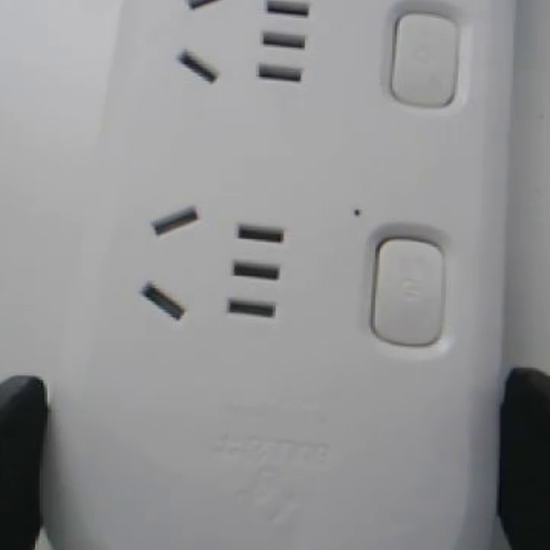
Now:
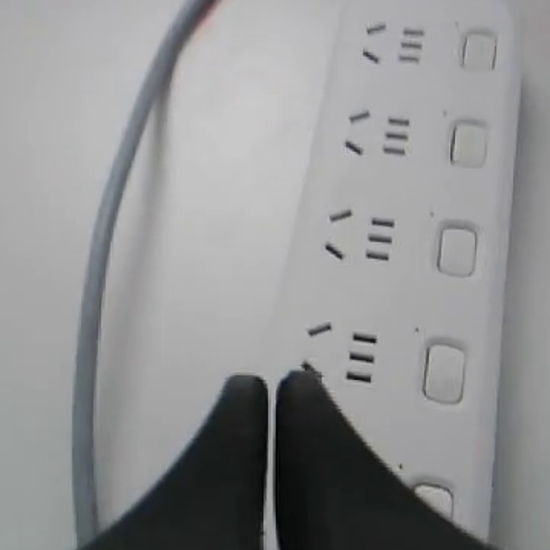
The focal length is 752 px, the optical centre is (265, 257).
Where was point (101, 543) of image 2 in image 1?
on the gripper
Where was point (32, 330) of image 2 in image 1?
out of view
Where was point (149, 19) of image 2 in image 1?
out of view
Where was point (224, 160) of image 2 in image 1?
out of view
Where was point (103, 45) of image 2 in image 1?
out of view
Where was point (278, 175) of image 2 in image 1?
out of view
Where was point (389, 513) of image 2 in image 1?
on the gripper
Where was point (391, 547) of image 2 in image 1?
on the gripper
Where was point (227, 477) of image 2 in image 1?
on the gripper
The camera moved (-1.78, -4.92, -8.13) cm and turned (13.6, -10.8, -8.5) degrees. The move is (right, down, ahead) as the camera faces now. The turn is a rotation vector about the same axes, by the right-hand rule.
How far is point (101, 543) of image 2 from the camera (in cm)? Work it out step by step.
In image 1: it moves with the camera, so can't triangulate
Depth by eye ~ 7.0 cm
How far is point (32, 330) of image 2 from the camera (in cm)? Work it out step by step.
In image 1: out of view, so can't triangulate
Depth by eye ~ 27.5 cm
